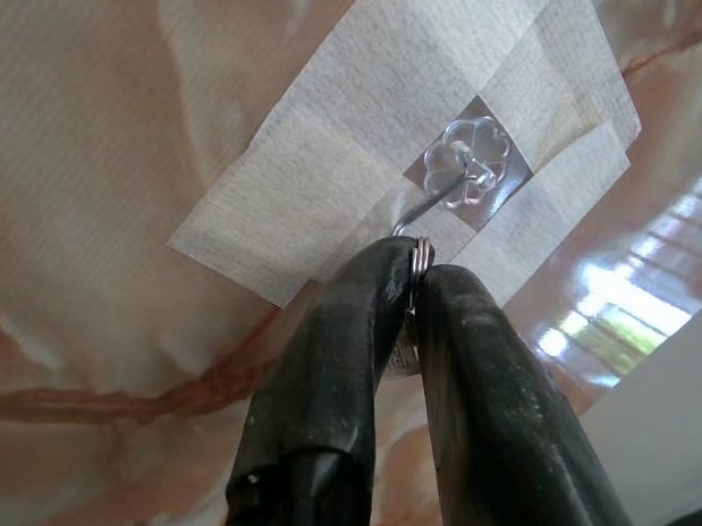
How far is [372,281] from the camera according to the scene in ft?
0.29

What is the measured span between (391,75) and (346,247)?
0.04 m

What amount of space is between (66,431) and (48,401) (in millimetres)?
11

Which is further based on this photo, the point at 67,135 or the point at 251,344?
the point at 251,344

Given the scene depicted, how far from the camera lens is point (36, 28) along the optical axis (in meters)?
0.07

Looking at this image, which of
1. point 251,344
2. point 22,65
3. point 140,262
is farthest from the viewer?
point 251,344

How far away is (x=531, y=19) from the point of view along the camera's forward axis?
0.10 metres

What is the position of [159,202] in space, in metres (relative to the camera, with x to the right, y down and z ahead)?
(-0.040, -0.012, 0.092)

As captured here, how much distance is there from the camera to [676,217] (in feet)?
0.55

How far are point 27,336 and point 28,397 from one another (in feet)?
0.06

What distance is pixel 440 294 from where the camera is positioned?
0.08 m

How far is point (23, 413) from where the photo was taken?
106 millimetres

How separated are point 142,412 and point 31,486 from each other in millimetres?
34

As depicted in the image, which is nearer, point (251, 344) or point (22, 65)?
point (22, 65)

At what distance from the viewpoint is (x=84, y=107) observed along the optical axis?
79mm

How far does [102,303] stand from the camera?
99 mm

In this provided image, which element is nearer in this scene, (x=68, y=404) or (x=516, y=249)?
(x=68, y=404)

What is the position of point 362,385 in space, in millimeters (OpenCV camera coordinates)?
(1, 17, 62)

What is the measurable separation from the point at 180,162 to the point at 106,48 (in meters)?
0.02

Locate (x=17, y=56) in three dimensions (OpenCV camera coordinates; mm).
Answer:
(-54, -33, 72)

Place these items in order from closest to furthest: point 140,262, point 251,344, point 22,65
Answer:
1. point 22,65
2. point 140,262
3. point 251,344

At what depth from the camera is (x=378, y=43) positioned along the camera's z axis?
0.09 m

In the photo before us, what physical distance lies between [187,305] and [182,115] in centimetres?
4.4
